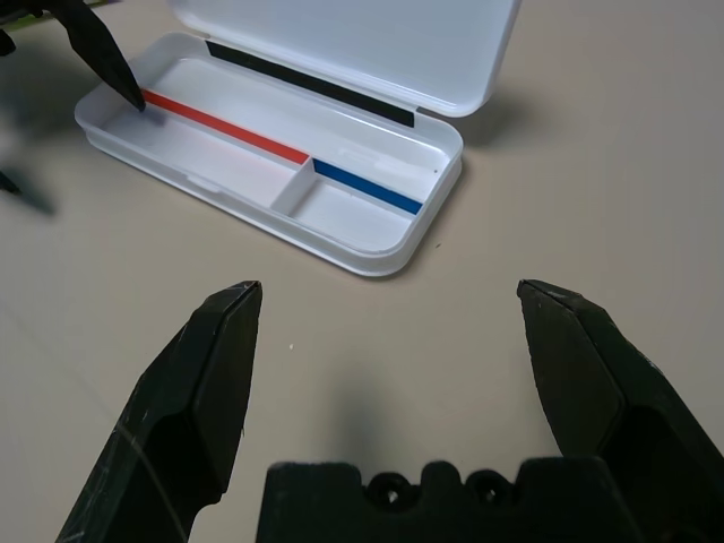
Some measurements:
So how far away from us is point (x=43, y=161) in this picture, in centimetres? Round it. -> about 24 cm
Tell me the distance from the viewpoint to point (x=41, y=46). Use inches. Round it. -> about 11 in
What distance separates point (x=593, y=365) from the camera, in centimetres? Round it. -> about 9 cm
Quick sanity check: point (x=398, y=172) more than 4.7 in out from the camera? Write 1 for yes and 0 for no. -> 1
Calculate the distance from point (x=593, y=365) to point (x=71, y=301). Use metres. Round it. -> about 0.20 m
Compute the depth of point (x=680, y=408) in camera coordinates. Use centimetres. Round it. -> about 7 cm
